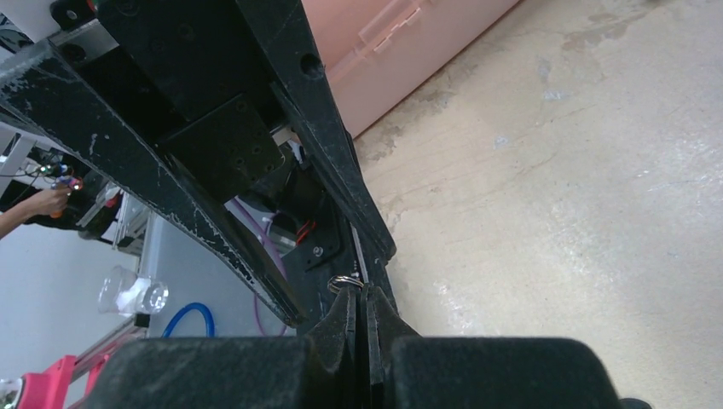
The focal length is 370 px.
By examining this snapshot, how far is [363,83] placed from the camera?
0.466 m

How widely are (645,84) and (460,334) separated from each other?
0.285 m

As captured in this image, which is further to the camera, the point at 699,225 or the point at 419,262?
the point at 419,262

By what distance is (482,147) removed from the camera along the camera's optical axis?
1.365 ft

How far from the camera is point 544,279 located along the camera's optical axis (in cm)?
32.4

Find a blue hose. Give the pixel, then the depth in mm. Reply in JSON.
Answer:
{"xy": [198, 306], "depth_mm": 631}

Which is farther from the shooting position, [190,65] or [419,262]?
[419,262]

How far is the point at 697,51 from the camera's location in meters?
0.317

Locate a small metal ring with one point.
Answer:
(345, 284)

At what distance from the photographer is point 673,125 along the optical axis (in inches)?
12.07

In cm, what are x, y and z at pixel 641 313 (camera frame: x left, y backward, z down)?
(-20.5, -27.4, 7.8)

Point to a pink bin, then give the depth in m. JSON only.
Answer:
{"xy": [409, 43], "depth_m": 0.441}

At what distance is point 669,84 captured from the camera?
321mm

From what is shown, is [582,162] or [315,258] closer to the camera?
[582,162]

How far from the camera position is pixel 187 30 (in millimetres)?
125

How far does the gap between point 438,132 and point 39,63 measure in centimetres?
40.8

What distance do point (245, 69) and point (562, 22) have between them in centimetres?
40.8

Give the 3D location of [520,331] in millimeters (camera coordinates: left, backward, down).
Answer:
(-132, -321, 107)

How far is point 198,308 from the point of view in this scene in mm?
631

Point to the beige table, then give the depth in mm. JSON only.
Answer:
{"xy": [563, 170], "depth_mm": 350}

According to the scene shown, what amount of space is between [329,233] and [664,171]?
0.363 m
